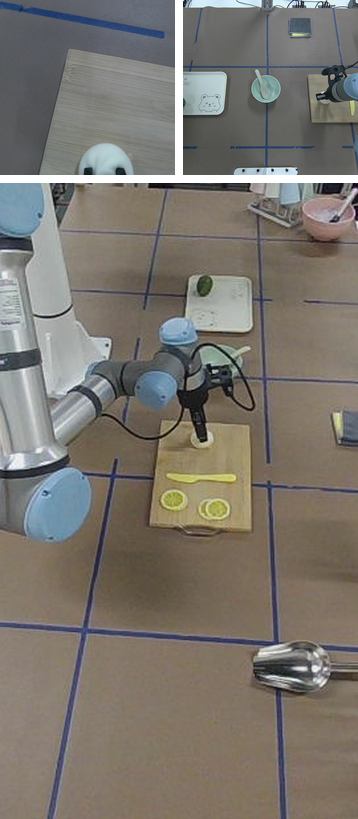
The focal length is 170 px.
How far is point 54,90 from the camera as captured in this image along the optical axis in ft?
0.692

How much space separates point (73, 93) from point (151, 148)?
106mm

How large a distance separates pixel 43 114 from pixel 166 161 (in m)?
0.149

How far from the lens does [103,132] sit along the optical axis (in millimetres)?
187

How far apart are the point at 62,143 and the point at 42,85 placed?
75mm

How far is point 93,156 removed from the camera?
16.9cm

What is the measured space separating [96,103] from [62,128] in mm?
46

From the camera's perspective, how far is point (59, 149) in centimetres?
18.3

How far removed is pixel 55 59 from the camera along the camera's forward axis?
0.219 metres

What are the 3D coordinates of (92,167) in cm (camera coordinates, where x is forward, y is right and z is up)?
(16.2, 0.5, -7.7)

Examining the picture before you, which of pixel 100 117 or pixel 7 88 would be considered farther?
pixel 7 88

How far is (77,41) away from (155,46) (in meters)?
0.104

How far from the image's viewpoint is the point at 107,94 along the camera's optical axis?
0.195 metres

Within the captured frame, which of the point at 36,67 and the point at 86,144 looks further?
the point at 36,67

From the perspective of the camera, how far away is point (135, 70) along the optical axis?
0.660 feet

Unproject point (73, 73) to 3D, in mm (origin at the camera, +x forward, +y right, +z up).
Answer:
(200, -17, 16)

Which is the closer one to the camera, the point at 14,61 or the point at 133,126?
the point at 133,126

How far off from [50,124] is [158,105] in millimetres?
124

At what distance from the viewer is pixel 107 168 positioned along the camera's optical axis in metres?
0.155

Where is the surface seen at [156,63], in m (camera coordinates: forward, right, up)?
(0.218, 0.090, 0.032)

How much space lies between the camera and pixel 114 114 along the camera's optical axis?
0.191 metres
